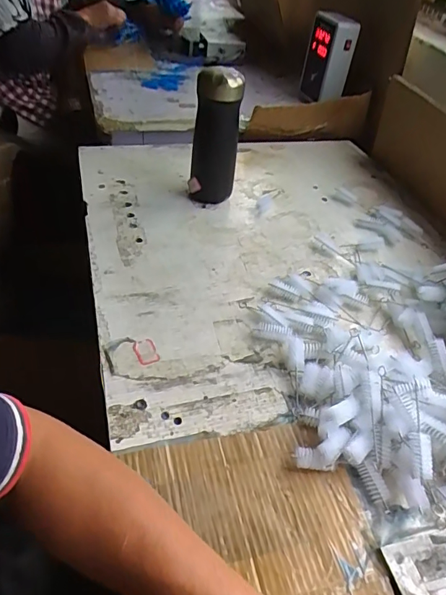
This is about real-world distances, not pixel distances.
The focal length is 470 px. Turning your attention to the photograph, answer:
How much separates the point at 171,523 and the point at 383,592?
0.192 m

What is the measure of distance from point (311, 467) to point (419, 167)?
0.616m

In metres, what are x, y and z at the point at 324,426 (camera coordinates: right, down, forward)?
(0.097, 0.124, 0.449)

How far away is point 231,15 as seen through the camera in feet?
6.484

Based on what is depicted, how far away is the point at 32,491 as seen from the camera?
0.322 metres

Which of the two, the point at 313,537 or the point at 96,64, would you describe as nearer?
the point at 313,537

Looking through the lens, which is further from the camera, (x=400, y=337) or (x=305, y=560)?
(x=400, y=337)

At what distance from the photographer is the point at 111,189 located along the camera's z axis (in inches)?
32.47

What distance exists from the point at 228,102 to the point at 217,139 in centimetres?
7.4

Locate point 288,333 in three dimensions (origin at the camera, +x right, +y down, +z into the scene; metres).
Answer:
(0.081, 0.044, 0.578)

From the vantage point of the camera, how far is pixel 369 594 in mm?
381

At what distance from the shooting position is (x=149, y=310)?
598 millimetres

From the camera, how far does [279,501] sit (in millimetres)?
431

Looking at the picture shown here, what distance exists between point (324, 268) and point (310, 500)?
362 mm

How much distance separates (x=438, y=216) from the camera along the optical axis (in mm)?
784

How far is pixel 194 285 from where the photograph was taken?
643 mm

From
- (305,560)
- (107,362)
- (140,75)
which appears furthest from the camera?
(140,75)

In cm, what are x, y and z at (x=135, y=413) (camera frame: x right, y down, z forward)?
(-9.1, 12.1, 48.8)

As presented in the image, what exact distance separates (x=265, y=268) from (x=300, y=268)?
0.054 m

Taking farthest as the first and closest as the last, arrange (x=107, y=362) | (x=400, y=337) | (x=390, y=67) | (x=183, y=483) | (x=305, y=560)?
1. (x=390, y=67)
2. (x=400, y=337)
3. (x=107, y=362)
4. (x=183, y=483)
5. (x=305, y=560)

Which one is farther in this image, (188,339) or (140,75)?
(140,75)

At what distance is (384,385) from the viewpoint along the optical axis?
483 mm

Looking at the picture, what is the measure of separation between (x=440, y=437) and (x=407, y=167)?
0.589m
